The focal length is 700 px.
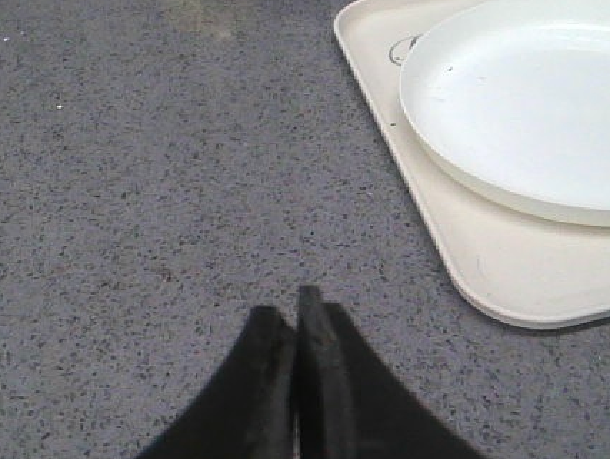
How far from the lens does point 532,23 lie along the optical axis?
418 mm

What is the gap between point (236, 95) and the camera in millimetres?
412

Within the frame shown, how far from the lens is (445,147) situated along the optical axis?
1.168ft

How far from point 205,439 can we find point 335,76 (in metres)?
0.358

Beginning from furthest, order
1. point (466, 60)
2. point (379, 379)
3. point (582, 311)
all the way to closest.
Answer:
point (466, 60), point (582, 311), point (379, 379)

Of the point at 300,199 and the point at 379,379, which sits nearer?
the point at 379,379

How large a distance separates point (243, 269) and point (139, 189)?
82 mm

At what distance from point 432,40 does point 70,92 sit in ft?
0.727

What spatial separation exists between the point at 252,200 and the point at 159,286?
6.4 cm

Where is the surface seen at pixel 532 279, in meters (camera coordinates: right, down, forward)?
(0.095, 0.021, 0.297)

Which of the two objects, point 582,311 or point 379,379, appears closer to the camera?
point 379,379

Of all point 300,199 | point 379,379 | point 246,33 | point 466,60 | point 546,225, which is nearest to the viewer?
point 379,379

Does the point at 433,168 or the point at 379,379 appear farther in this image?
the point at 433,168

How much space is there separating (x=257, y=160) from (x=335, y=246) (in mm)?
75

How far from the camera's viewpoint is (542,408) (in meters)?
0.259

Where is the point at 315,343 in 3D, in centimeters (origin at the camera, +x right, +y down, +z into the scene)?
(0.1, 1.6, 10.2)

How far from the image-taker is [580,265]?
0.984 ft

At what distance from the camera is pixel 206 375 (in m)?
0.280

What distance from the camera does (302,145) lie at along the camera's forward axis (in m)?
0.374

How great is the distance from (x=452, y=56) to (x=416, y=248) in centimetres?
14.5

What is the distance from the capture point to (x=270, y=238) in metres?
0.328

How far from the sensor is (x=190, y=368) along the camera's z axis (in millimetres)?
283

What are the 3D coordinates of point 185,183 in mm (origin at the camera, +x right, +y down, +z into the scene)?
(-62, -24, 360)
